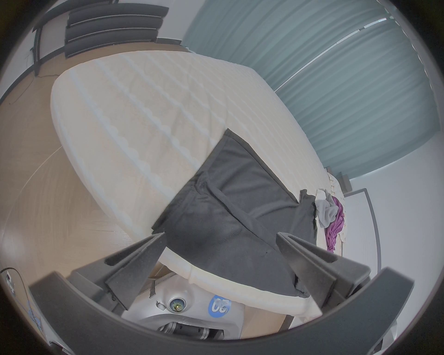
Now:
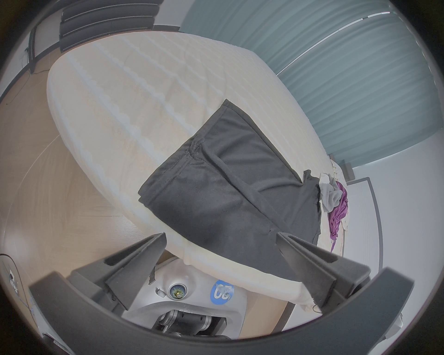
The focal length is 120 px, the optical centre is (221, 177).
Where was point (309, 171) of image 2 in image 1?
[305, 190]
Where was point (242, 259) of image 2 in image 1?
[241, 279]
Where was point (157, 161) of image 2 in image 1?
[166, 197]
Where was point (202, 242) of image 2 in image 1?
[206, 266]
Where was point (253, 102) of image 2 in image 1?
[253, 126]
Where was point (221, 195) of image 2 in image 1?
[223, 225]
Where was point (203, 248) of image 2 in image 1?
[206, 271]
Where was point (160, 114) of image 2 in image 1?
[167, 150]
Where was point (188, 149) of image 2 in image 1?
[194, 185]
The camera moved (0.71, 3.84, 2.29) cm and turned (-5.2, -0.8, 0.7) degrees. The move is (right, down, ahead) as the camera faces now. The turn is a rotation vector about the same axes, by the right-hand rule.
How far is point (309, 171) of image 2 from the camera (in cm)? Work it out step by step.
Same point in image 1: (305, 190)
Lens distortion: too large to triangulate
Depth by eye ≈ 44.0 cm
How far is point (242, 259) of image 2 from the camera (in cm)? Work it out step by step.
Same point in image 1: (241, 279)
Lens distortion: too large to triangulate
Depth by eye ≈ 18.9 cm
